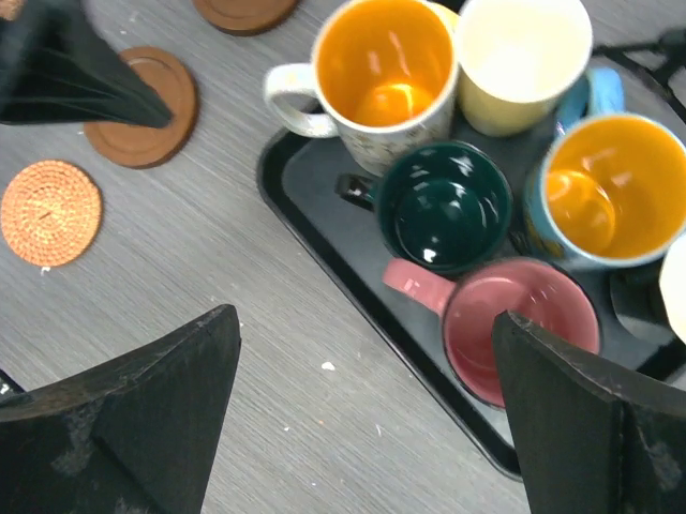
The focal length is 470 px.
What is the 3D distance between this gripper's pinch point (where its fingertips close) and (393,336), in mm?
217

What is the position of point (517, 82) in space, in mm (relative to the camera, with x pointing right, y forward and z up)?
(118, 307, 118)

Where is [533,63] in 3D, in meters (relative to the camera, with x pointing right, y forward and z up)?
(0.127, 0.300, 0.129)

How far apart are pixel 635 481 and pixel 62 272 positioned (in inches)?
18.88

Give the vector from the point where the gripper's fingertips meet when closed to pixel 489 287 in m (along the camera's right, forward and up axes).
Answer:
(0.076, 0.109, 0.003)

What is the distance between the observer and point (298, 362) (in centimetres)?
39.1

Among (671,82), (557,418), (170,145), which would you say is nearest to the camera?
(557,418)

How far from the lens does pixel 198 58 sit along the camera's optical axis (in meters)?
0.431

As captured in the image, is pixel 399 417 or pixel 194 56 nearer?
pixel 399 417

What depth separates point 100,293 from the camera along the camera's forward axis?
1.413 feet

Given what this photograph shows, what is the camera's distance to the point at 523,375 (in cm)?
11.6

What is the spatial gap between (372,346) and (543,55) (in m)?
0.247

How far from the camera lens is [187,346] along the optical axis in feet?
0.365

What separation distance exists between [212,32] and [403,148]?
0.799 ft

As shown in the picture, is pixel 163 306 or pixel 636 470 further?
pixel 163 306

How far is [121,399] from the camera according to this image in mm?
83

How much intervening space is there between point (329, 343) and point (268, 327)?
5.5 centimetres

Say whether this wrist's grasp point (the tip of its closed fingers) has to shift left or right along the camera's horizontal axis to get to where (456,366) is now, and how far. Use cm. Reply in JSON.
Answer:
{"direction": "right", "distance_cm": 5.6}

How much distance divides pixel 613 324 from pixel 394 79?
0.258 m

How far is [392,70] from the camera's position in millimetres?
354

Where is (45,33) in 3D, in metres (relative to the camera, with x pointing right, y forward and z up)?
(-0.111, 0.182, 0.084)

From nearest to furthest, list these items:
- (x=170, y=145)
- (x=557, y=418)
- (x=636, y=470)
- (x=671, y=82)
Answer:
(x=636, y=470) < (x=557, y=418) < (x=671, y=82) < (x=170, y=145)

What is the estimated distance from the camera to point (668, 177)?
0.258 meters

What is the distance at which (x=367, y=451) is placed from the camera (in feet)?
1.228

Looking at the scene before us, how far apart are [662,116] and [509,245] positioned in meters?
0.162

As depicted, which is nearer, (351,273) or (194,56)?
(351,273)

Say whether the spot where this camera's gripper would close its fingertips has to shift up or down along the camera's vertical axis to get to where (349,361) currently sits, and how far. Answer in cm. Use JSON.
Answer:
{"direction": "down", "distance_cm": 6.6}
